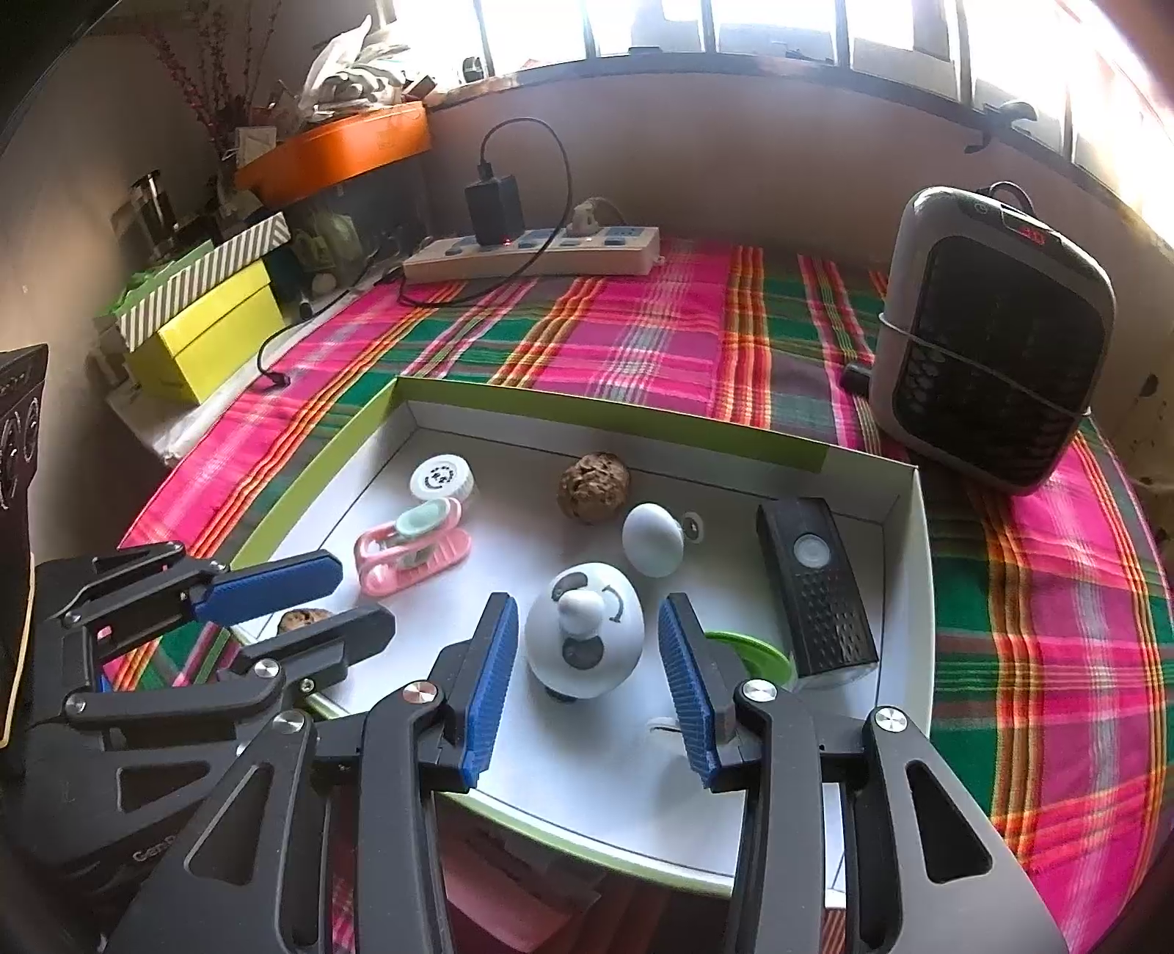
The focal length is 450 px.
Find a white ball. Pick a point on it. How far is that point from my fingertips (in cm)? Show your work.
Where the fingertips would meet: pixel (587, 616), depth ≈ 12.9 cm
White ball: pixel (652, 539), depth ≈ 14.8 cm
Ahead = object depth - fingertip depth = 14.8 - 12.9 = 1.9 cm
Right of the fingertips ≈ 2.2 cm
Down from the fingertips ≈ -2.1 cm
Distance = sqrt(ahead^2 + right^2 + down^2) = sqrt(1.9^2 + 2.2^2 + (-2.1)^2) = 3.6 cm
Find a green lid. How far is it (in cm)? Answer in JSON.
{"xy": [756, 652], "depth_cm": 10.8}
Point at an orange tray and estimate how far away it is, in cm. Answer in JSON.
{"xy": [338, 150], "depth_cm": 33.0}
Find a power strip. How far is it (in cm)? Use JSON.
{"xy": [529, 253], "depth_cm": 36.1}
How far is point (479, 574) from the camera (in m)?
0.170
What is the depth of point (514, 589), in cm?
16.4
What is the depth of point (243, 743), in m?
0.066
